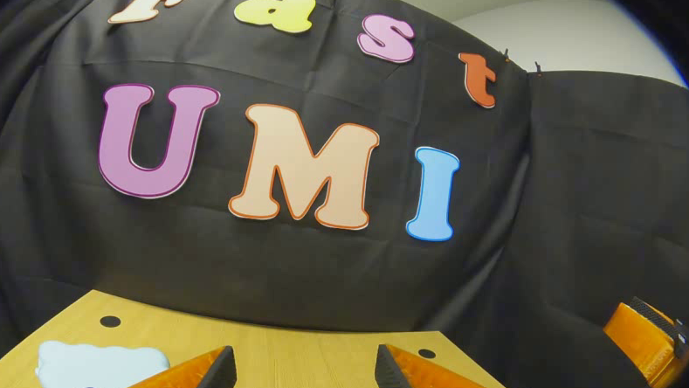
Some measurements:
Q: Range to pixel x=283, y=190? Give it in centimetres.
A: 59.5
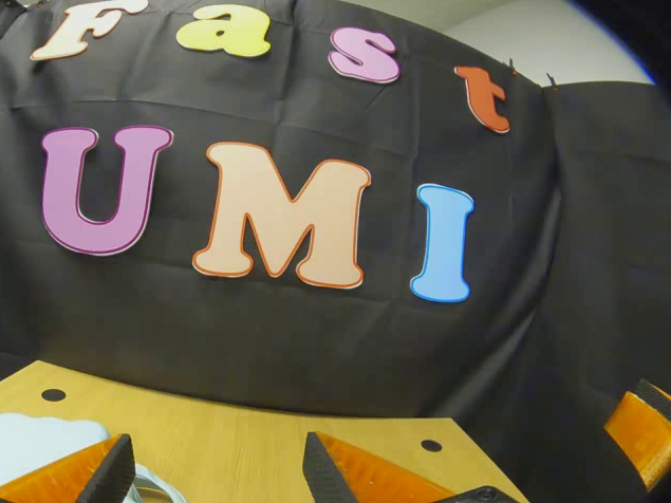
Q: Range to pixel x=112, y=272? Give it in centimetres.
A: 53.8
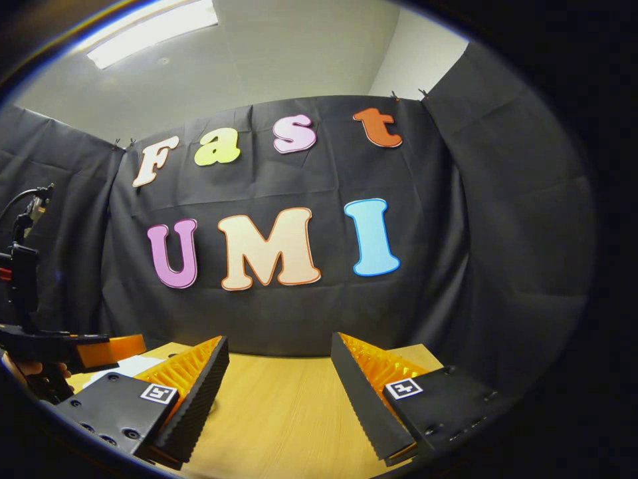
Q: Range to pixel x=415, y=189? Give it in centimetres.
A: 78.9
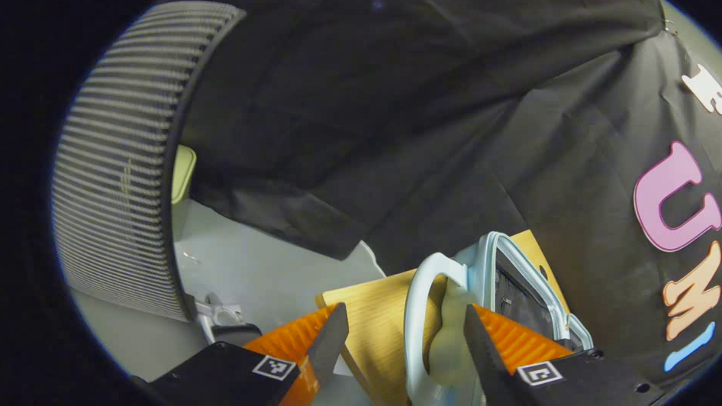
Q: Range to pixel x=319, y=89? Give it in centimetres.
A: 40.7
